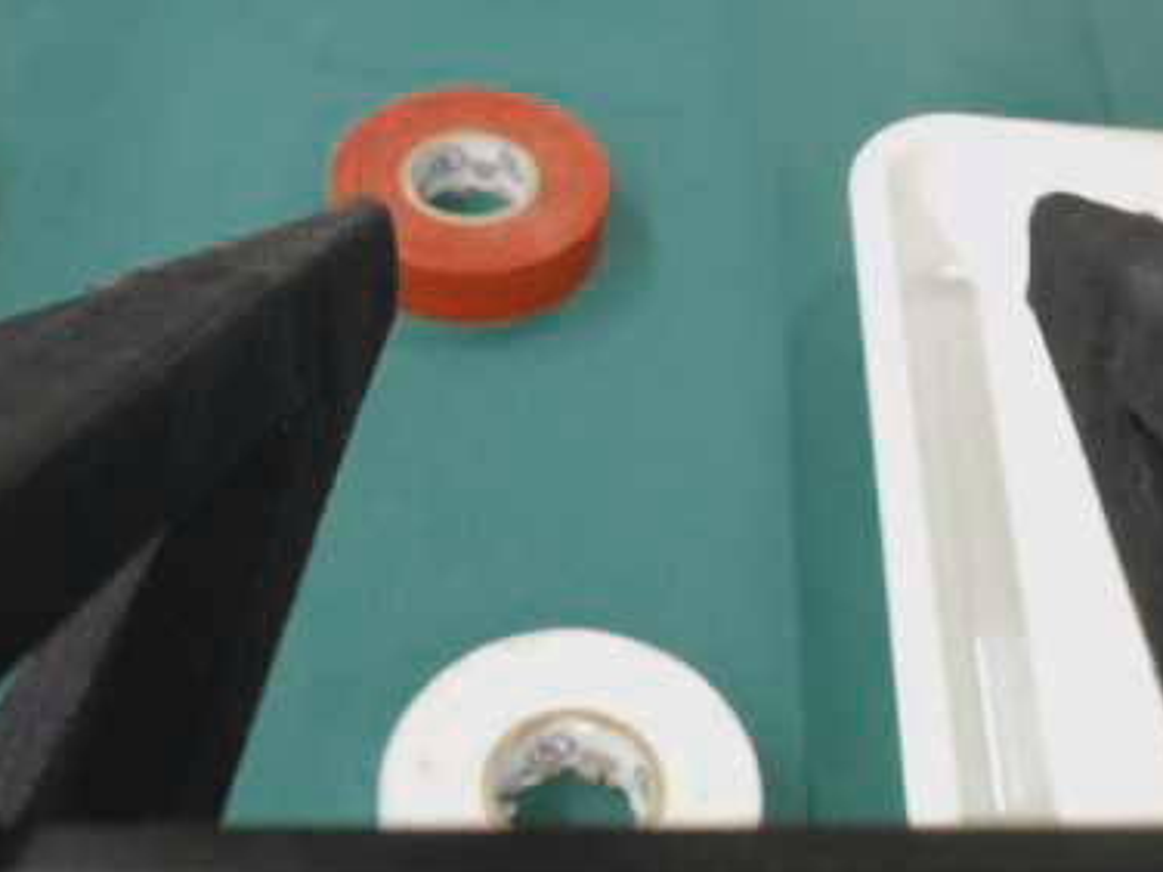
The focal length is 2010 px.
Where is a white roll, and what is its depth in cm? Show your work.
Location: (595, 706)
Edge pixels: (394, 729), (743, 729)
Apparent span = 743 − 394 = 349 px
True span ≈ 7.1 cm
Depth = focal length × true span ÷ apparent span = 2010 × 7.1 ÷ 349 = 40.9 cm
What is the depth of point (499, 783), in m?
0.41
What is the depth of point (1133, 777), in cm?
43.3
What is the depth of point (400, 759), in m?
0.40
